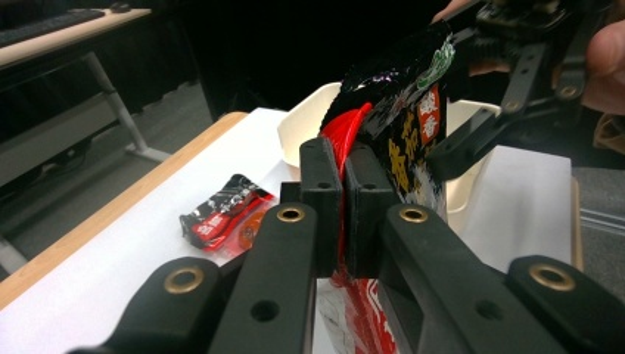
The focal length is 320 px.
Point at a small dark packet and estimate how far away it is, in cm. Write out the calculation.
Pixel: (226, 217)
Edges: (197, 245), (265, 192)
Size in the image = √((265 - 197)² + (245 - 192)²) = 86 px
Real size ≈ 10.7 cm
Depth = focal length × real size / size in the image = 320 × 10.7 / 86 = 39.8 cm
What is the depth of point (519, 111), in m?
0.154
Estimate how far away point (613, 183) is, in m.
1.265
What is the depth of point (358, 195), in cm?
8.0
